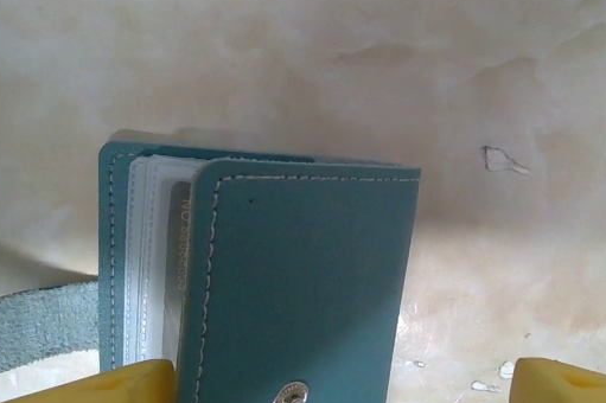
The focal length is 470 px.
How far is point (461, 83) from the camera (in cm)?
13.4
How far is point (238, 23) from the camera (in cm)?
12.4
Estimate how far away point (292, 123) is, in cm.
13.2
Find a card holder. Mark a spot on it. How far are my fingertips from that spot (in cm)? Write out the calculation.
Where the fingertips would meet: at (346, 381), depth: about 9.3 cm
Card holder: at (284, 312), depth: about 9.7 cm
Forward = object depth - fingertip depth = 9.7 - 9.3 = 0.4 cm
Right of the fingertips: about -1.3 cm
Down from the fingertips: about -1.3 cm
Total distance = sqrt(forward^2 + right^2 + down^2) = sqrt(0.4^2 + (-1.3)^2 + (-1.3)^2) = 1.9 cm
